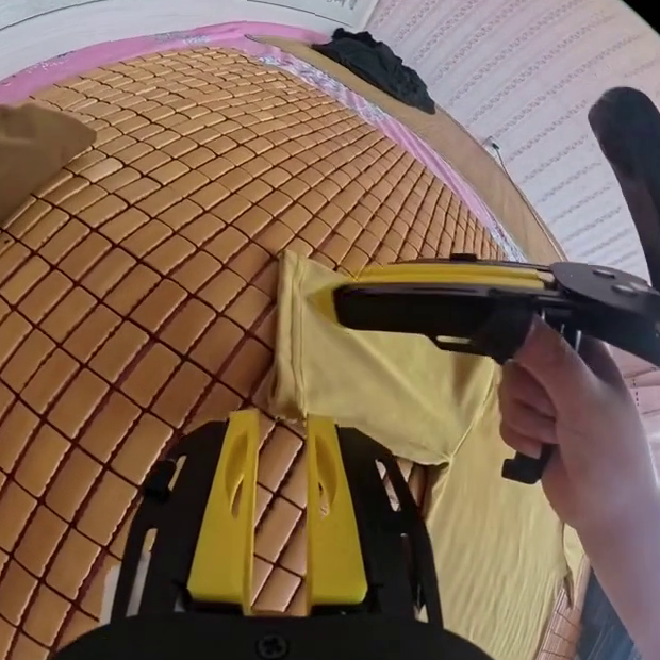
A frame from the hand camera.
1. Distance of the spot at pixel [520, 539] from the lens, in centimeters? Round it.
28 cm.
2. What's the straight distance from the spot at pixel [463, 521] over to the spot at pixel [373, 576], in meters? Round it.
0.25 m.
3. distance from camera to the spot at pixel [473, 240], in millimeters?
512 mm.
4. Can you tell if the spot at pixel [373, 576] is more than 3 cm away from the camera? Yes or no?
Yes.
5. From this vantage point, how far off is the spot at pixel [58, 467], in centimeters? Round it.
10 cm.
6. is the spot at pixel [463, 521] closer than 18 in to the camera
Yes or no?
Yes.
